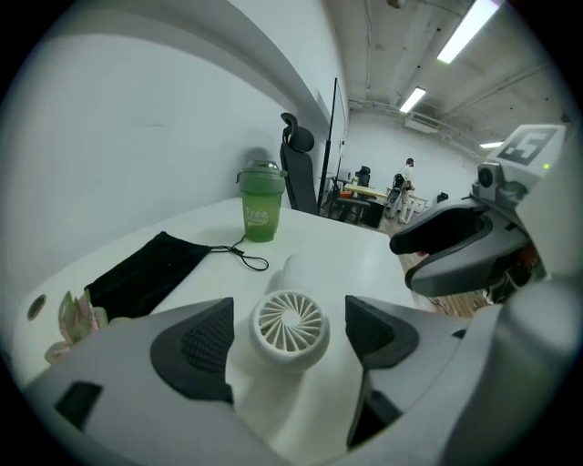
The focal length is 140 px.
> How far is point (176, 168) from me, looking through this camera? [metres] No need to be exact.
Its depth is about 0.36 m.
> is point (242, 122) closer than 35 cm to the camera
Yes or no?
No
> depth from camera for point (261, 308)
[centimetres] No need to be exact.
Somewhere near 7 cm.
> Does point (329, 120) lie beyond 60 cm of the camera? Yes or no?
Yes
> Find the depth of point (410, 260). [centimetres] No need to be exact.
I'd estimate 154 cm.
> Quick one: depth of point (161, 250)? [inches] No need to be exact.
The camera is 8 in from point (161, 250).
